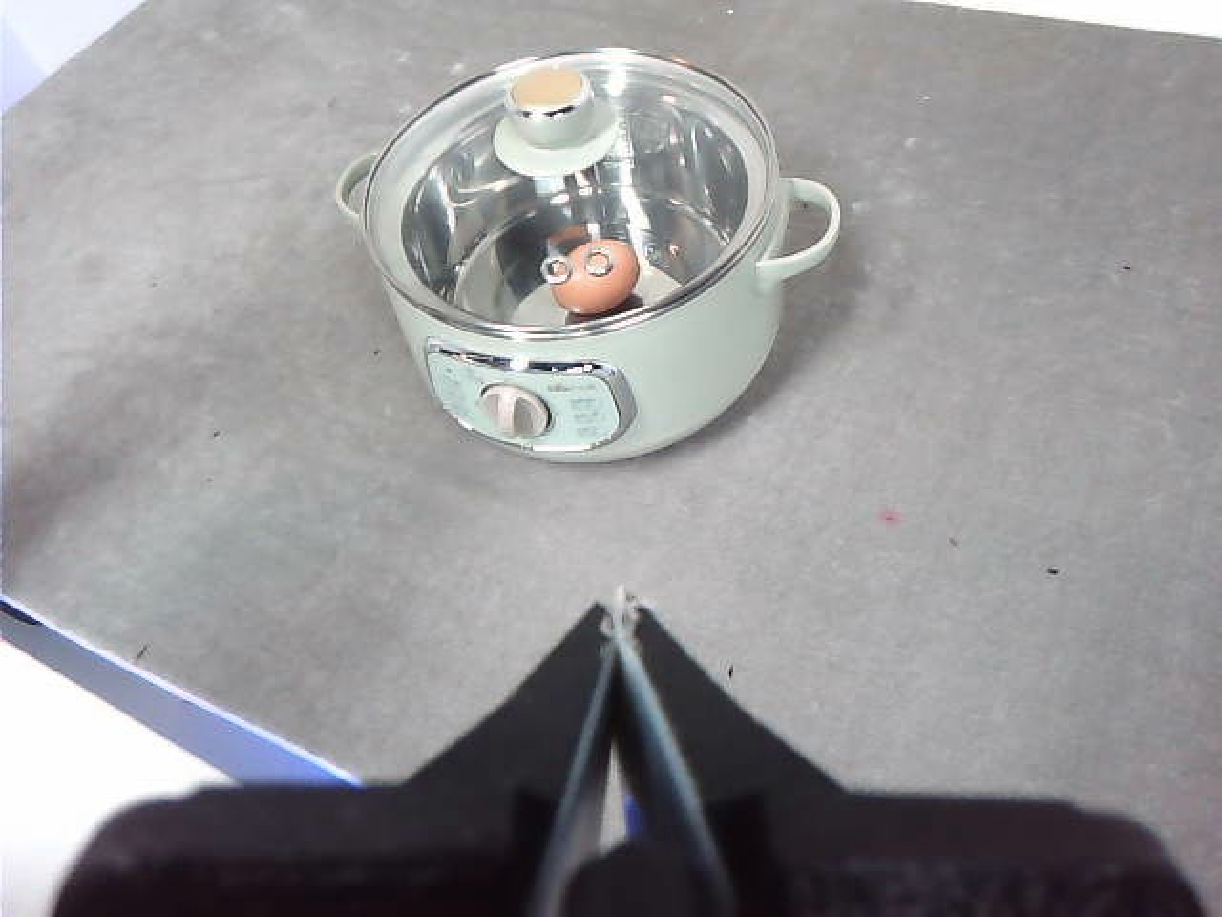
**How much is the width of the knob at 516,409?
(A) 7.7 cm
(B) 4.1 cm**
(B)

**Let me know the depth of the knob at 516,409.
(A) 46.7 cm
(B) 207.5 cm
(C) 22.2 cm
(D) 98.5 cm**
(A)

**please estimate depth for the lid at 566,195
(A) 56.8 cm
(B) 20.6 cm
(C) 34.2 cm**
(A)

